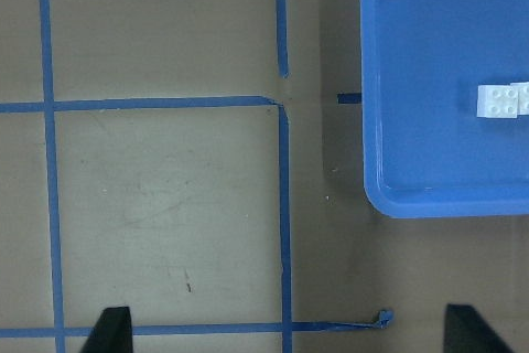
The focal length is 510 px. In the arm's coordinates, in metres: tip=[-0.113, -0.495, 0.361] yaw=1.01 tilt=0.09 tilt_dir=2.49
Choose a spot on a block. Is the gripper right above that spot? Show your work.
Block: pixel (496, 100)
Where the gripper would land: (263, 175)
Offset right in the image ≈ 0.231 m
Offset up in the image ≈ 0.073 m
Image right, in the arm's axes = (cos(yaw), sin(yaw)) = (cos(1.01), sin(1.01)) = (0.532, 0.847)
Image up, in the arm's axes = (-sin(yaw), cos(yaw)) = (-0.847, 0.532)
Move = offset right · image right + offset up · image up = 0.231 · (0.532, 0.847) + 0.073 · (-0.847, 0.532) = (0.061, 0.234) m
Goal = tip + move = (-0.113, -0.495) + (0.061, 0.234) = (-0.052, -0.261) m
Distance to move = √(0.061² + 0.234²) = 0.242 m
Lined up (within 0.02 m)? 0.242 ≥ 0.02, so no
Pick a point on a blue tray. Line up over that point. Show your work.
Blue tray: pixel (462, 14)
Where the gripper would land: (263, 175)
Offset right in the image ≈ 0.204 m
Offset up in the image ≈ 0.161 m
Image right, in the arm's axes = (cos(yaw), sin(yaw)) = (cos(1.01), sin(1.01)) = (0.532, 0.847)
Image up, in the arm's axes = (-sin(yaw), cos(yaw)) = (-0.847, 0.532)
Move = offset right · image right + offset up · image up = 0.204 · (0.532, 0.847) + 0.161 · (-0.847, 0.532) = (-0.028, 0.258) m
Goal = tip + move = (-0.113, -0.495) + (-0.028, 0.258) = (-0.141, -0.237) m
Distance to move = √((-0.028)² + 0.258²) = 0.260 m
Lined up before moving (within 0.02 m)? 0.260 ≥ 0.02, so no
